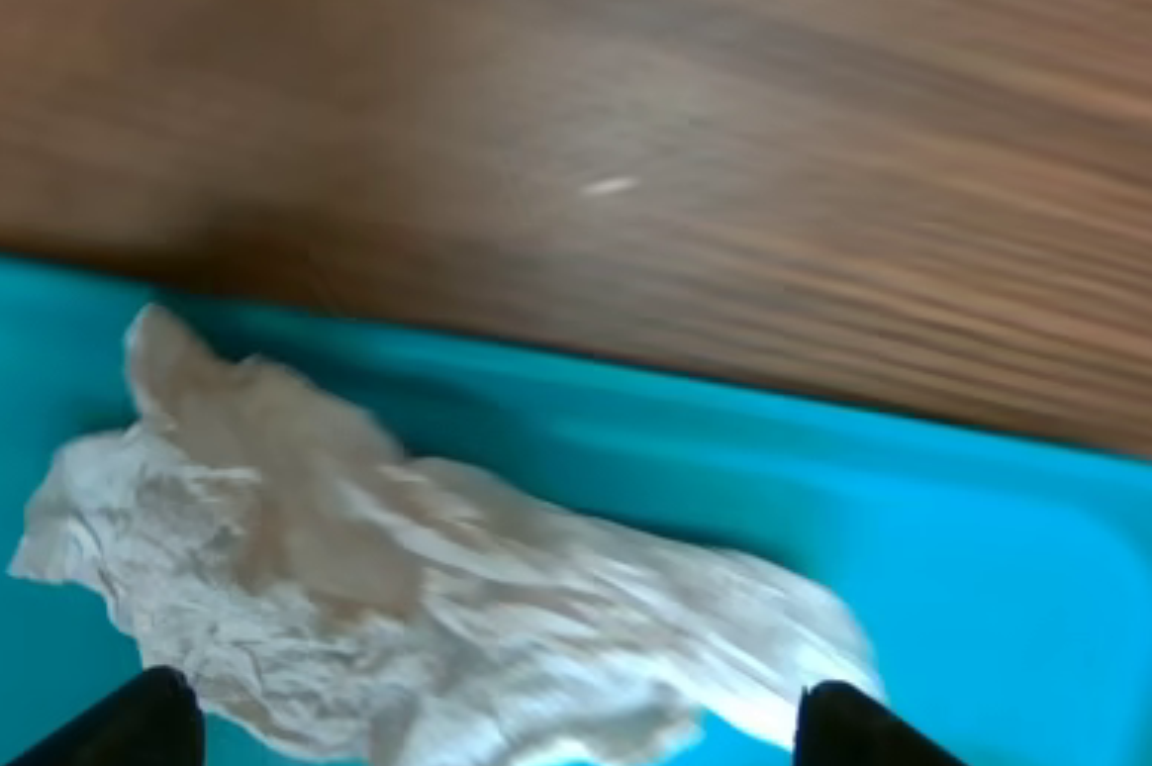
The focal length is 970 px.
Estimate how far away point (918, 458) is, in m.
0.182
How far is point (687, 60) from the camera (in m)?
0.170
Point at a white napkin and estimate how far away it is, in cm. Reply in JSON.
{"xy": [429, 627], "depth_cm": 15.9}
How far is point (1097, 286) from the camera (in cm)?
18.6
